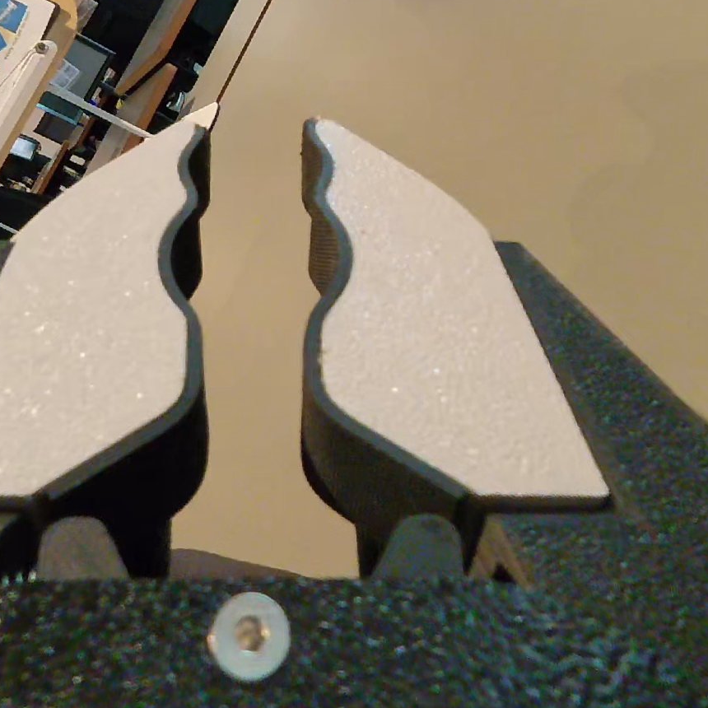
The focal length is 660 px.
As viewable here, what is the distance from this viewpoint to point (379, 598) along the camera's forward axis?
60 mm

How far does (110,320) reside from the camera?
0.08m

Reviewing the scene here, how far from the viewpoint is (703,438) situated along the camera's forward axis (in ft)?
0.26

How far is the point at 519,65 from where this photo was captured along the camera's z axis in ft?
0.71

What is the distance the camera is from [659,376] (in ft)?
0.47

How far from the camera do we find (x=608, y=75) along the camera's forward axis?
0.593 feet

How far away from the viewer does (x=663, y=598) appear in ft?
0.22

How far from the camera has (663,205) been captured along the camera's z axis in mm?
155

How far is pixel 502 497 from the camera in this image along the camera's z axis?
72 mm
